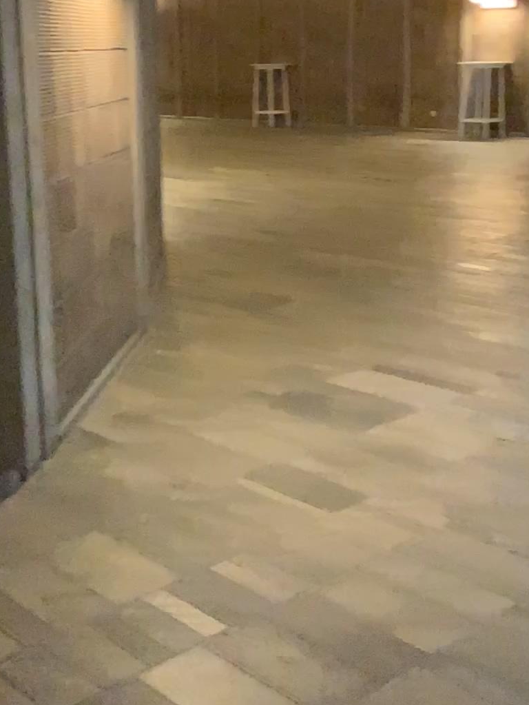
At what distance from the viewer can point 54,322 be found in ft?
14.6

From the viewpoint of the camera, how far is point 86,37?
181 inches

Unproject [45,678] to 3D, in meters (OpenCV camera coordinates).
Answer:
(-0.56, 0.83, 2.84)

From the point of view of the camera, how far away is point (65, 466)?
4.21 metres

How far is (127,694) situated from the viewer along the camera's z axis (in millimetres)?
2783

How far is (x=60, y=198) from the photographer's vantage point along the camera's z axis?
446cm

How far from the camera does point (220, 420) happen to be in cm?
466

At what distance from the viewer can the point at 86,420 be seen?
15.3 ft

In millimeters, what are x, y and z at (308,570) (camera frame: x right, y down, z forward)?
(130, 656, 3411)

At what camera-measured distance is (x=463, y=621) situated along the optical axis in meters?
3.12

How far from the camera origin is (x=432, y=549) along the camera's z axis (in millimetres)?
3536
